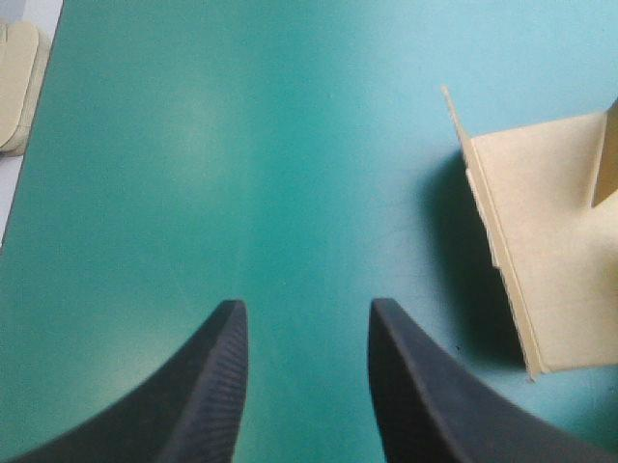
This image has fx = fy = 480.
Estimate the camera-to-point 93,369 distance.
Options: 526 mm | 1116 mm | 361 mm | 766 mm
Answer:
361 mm
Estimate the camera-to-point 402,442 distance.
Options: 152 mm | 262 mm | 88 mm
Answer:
88 mm
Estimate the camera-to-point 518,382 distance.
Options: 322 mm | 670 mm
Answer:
322 mm
